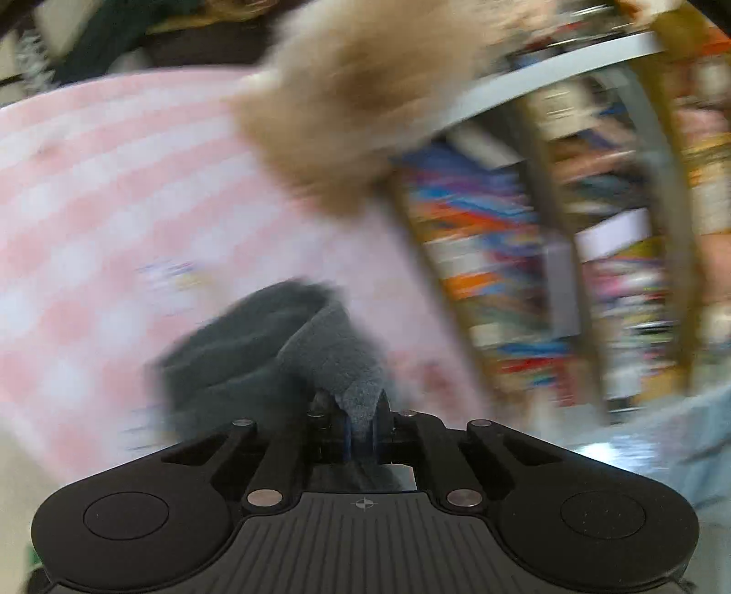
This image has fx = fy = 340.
Operator: I want to know how far pixel [76, 352] is from the camera. Use a full sentence.
Robot: The photo places pixel [76, 352] at a depth of 139 mm.
Operator: farther from camera: pixel [382, 316] than pixel [613, 306]? Return a boolean.
Robot: False
Operator: Is pixel [501, 357] nearer to the camera than pixel [124, 258], or the other way round? Use a full sentence.
Robot: In the comparison between pixel [124, 258] and pixel [501, 357], the closer to the camera is pixel [124, 258].
